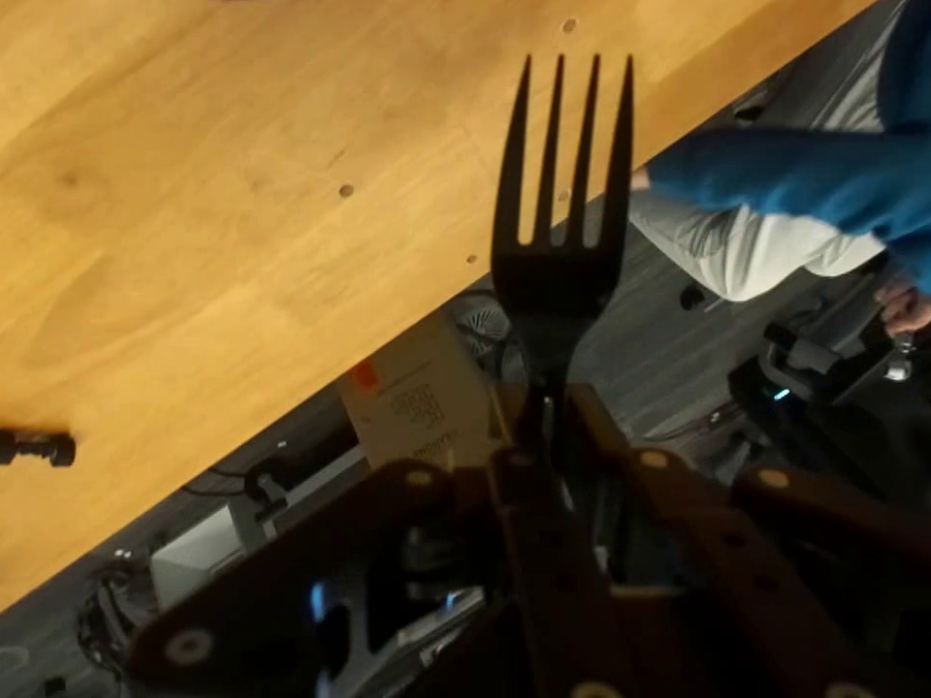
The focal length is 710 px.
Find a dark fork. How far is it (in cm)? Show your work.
Location: (553, 279)
Opposite edges: (493, 240), (622, 251)
Apparent span = sqrt((622 - 493)^2 + (251 - 240)^2) = 129 px
Actual span ≈ 2.9 cm
Depth = focal length * actual span / apparent span = 710 * 2.9 / 129 = 16.0 cm
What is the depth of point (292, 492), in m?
2.03
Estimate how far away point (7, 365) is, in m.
0.42
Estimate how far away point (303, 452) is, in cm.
196.5
